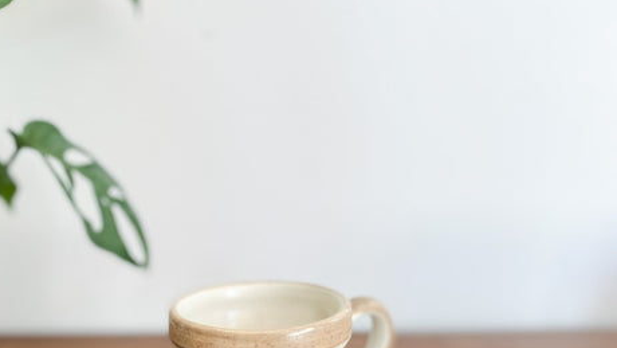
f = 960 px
The distance from the camera to the mug rim at x=260, y=337 is 16 inches.
The surface at x=566, y=261 and the mug rim at x=260, y=337 are 14 inches apart.
The surface at x=436, y=176 and the surface at x=468, y=285 sit about 3 inches from each other.
